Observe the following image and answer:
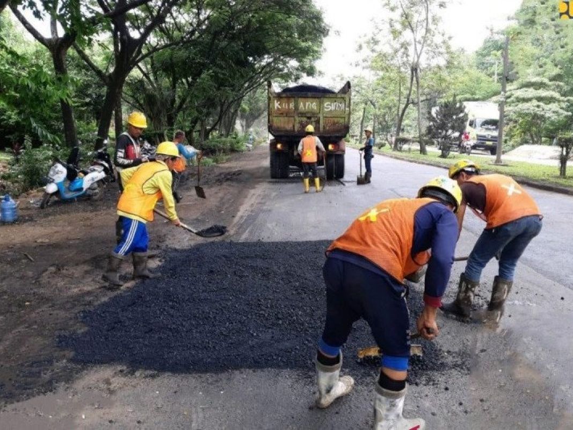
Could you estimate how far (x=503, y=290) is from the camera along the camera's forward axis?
400 centimetres

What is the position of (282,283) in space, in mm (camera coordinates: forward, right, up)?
(4482, -35, -651)

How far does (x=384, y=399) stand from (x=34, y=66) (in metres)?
7.60

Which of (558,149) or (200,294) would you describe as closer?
(200,294)

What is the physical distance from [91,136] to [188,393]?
11699mm

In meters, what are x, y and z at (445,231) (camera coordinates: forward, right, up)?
(2.23, 0.76, -0.08)

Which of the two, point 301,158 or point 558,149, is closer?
point 301,158

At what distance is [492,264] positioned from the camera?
5.39 meters

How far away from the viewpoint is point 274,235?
265 inches

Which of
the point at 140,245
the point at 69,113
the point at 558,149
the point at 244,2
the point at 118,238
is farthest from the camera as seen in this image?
the point at 558,149

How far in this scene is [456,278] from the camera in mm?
4883

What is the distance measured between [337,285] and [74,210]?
7.33 meters

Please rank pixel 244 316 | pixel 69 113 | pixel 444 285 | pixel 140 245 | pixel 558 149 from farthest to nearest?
1. pixel 558 149
2. pixel 69 113
3. pixel 140 245
4. pixel 244 316
5. pixel 444 285

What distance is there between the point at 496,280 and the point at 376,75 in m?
32.5

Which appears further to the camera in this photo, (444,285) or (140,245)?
(140,245)

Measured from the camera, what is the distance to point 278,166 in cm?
1341

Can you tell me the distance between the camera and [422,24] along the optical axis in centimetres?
2512

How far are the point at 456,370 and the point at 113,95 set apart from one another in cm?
1000

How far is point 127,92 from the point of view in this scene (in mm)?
21132

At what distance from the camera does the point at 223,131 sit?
118ft

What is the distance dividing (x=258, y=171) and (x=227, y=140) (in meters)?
12.2

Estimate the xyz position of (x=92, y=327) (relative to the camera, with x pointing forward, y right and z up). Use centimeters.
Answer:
(371, -152, -87)

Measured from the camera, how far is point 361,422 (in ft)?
8.46
